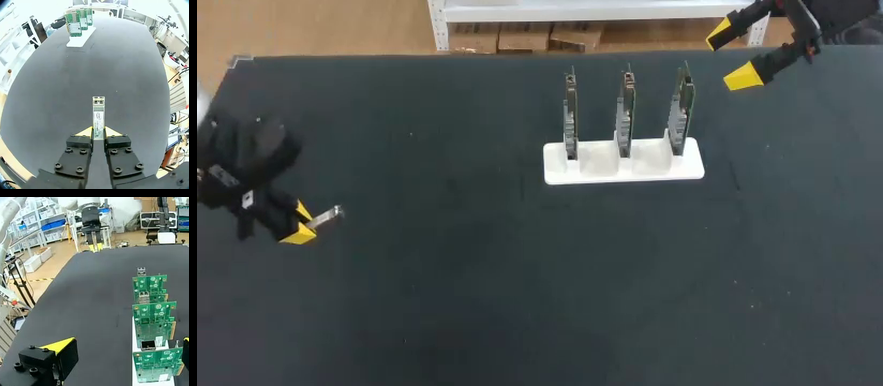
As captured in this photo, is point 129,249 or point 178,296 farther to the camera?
point 129,249

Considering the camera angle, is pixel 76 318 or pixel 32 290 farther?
pixel 32 290

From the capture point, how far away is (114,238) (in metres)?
3.506

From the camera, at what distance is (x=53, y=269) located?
2918 mm

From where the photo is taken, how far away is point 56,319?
0.450 meters

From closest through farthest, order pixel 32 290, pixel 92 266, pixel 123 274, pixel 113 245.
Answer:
pixel 123 274 < pixel 92 266 < pixel 32 290 < pixel 113 245

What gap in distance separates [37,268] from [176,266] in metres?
3.255

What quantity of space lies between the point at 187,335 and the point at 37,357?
1.057 ft

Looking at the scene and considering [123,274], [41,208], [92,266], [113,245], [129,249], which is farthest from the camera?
[41,208]

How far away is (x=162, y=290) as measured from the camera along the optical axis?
0.259 metres

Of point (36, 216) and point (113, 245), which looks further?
point (36, 216)

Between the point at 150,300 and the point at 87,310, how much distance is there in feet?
0.714

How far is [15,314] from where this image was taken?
1.467 meters

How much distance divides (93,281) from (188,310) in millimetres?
365

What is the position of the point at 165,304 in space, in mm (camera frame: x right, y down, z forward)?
(101, 19, 192)

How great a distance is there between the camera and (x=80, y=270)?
694mm

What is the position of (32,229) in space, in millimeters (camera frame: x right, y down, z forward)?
(-2500, -2249, 4853)

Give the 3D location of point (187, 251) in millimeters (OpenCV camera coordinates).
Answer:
(452, -205, 599)

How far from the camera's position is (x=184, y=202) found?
2966mm

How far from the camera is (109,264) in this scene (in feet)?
2.167

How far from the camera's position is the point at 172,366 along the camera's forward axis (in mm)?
160

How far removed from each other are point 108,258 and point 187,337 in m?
0.546

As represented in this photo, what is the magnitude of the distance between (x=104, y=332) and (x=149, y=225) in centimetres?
363.8
